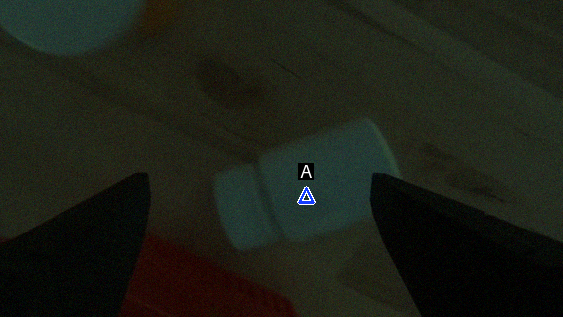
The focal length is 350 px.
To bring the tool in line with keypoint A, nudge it right.
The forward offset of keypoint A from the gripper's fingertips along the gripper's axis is 20 millimeters.
